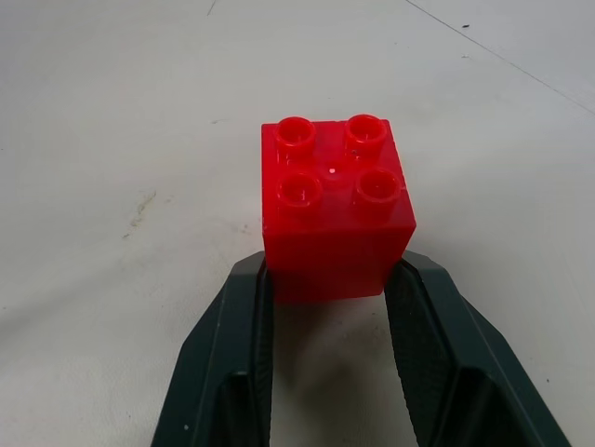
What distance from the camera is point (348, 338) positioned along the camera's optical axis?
0.097 metres

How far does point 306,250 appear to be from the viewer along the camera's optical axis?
0.078 meters

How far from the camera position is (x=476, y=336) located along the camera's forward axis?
6.3 cm

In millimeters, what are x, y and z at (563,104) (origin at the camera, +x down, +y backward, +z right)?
(-51, -161, 117)

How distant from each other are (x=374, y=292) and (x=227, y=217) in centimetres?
5.4

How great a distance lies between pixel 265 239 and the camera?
0.074 meters

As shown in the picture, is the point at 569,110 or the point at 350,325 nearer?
the point at 350,325

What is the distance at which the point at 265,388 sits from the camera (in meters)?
0.067

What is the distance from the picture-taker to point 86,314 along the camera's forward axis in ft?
0.338

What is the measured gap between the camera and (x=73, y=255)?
4.37 inches

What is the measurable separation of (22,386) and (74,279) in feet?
0.096

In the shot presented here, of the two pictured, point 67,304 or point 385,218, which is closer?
point 385,218

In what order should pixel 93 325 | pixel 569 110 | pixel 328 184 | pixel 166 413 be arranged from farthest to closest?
pixel 569 110 → pixel 93 325 → pixel 328 184 → pixel 166 413

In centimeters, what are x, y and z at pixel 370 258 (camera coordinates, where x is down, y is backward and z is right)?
(0.8, -8.3, 1.7)

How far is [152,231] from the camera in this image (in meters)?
0.117

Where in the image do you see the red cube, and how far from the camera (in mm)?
(336, 205), 77 mm
